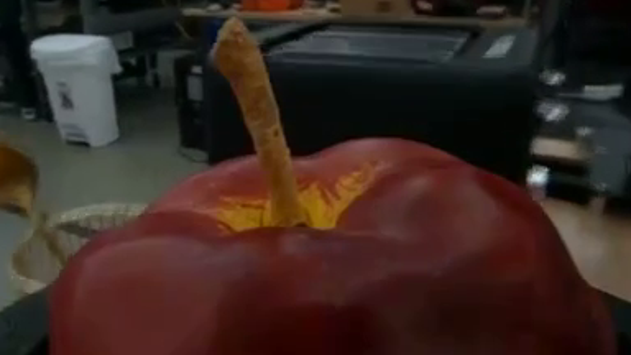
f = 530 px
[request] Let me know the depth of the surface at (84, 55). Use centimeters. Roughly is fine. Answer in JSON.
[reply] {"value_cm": 295}
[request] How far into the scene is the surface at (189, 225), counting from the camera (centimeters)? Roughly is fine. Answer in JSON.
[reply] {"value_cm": 7}
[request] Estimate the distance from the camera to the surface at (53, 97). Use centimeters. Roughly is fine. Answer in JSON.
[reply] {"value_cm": 308}
